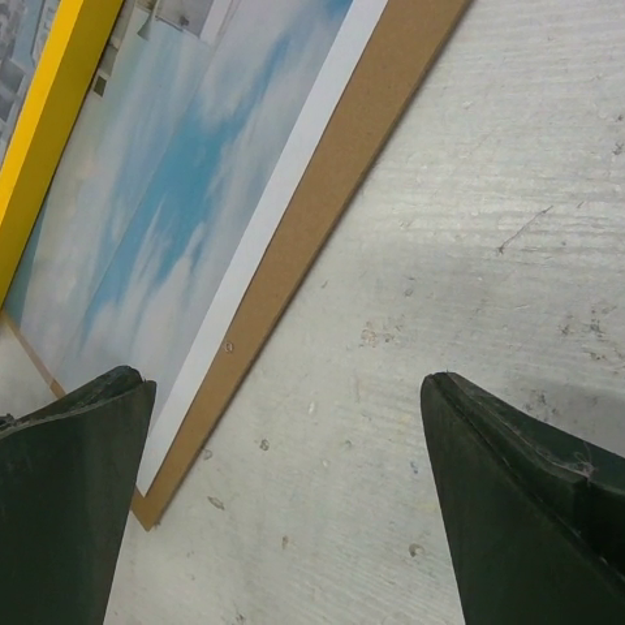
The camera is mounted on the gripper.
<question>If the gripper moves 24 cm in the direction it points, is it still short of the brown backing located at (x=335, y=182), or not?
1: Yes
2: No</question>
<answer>2</answer>
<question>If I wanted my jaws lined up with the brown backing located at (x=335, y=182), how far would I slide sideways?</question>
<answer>right: 1.9 cm</answer>
